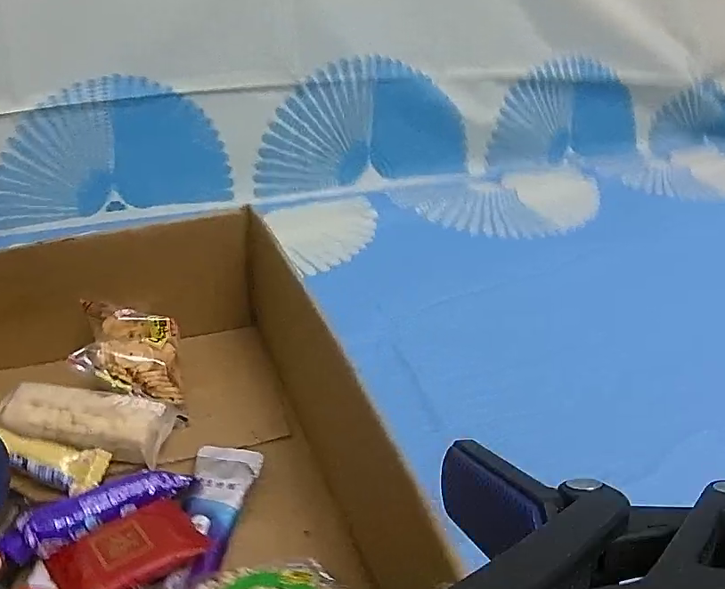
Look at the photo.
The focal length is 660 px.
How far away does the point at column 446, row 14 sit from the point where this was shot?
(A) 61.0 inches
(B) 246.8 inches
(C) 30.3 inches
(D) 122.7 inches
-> (C)
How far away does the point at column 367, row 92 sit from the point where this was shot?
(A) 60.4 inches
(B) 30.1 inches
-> (B)
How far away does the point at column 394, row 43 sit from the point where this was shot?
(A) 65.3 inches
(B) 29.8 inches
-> (B)
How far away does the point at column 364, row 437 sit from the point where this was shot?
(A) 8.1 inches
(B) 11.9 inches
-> (B)
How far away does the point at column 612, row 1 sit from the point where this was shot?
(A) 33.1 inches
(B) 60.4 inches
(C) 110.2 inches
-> (A)
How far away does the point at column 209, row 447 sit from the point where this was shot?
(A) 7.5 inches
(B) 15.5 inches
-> (B)
